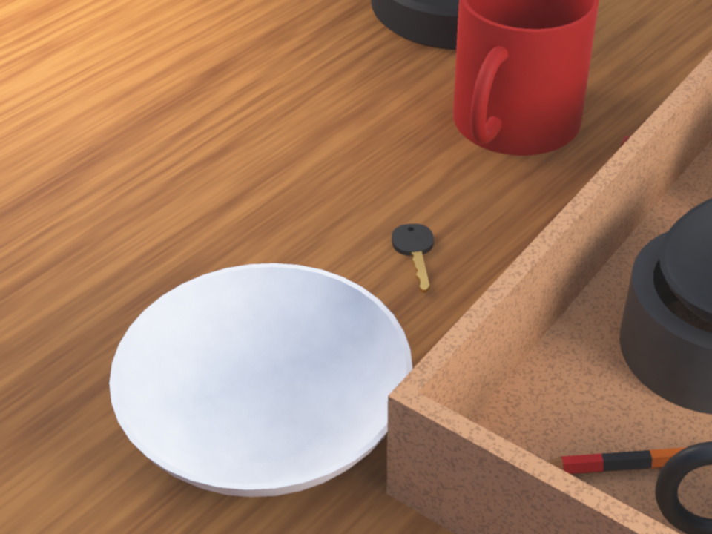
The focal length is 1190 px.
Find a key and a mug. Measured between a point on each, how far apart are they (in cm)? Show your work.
Key: pixel (414, 247), depth ≈ 72.3 cm
Mug: pixel (522, 73), depth ≈ 74.9 cm
Offset across the image ≈ 13.0 cm
Depth offset = 74.9 - 72.3 = 2.6 cm
Straight-line distance = √(offset across the image² + depth offset²) = √(13.0² + 2.6²) = 13.3 cm
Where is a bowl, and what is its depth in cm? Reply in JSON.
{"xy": [259, 378], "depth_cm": 64.6}
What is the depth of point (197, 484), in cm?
55.4
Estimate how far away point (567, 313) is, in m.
0.681
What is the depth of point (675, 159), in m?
0.744
